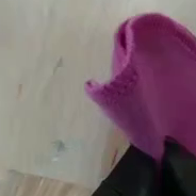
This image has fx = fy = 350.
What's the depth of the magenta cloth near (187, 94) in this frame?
10.7 cm
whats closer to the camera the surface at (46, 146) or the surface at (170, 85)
The surface at (170, 85)
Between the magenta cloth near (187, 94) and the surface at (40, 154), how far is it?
7.4 cm
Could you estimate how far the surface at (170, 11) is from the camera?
14.2 cm
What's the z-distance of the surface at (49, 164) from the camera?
15.2 cm
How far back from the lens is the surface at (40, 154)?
15.1 cm
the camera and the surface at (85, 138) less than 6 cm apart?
No
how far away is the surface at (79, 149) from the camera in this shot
15.0 cm
